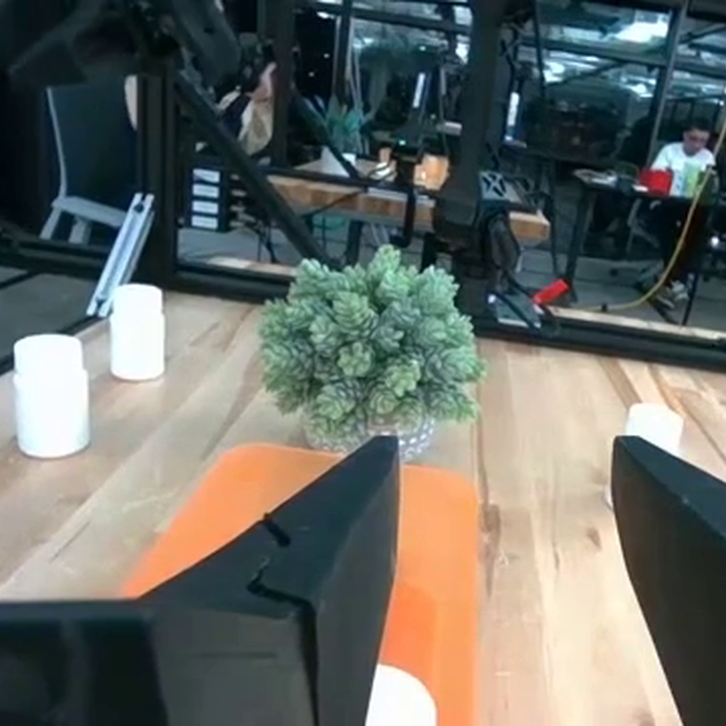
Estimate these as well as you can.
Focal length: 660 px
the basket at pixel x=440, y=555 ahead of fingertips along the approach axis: 0.21 metres
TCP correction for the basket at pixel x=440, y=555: 0.02 metres to the left and 0.18 metres down
